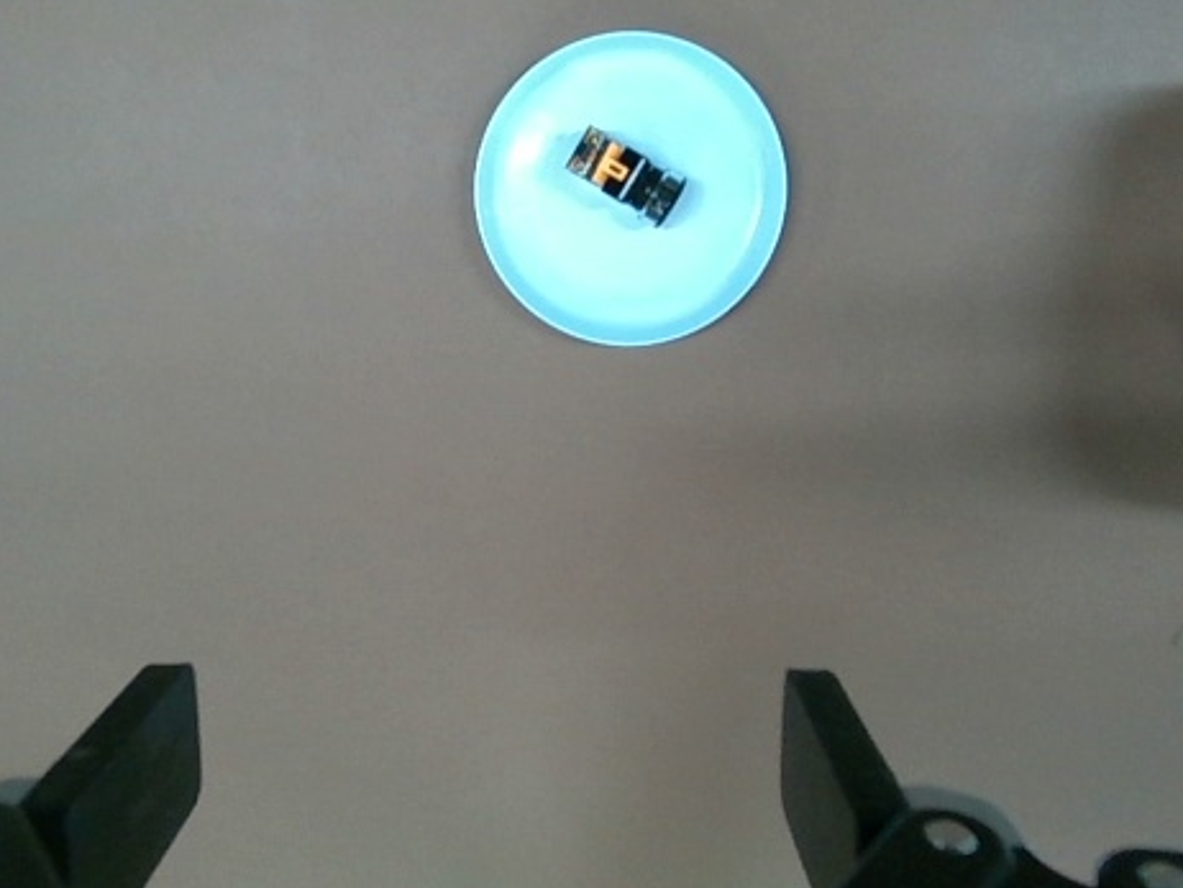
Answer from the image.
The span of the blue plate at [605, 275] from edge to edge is 0.185 meters.
